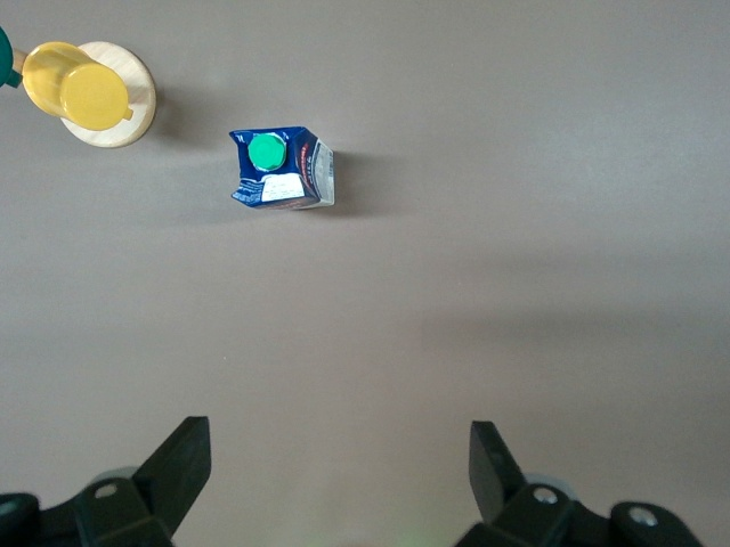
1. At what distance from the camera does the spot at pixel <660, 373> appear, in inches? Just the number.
24.3
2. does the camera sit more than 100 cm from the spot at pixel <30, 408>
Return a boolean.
false
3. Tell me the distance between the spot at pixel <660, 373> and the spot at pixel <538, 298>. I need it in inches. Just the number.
8.2
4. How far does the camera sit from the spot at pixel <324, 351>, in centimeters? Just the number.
63.2
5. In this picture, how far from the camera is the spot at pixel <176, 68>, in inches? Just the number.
22.7
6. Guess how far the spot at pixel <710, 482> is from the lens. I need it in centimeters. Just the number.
64.1
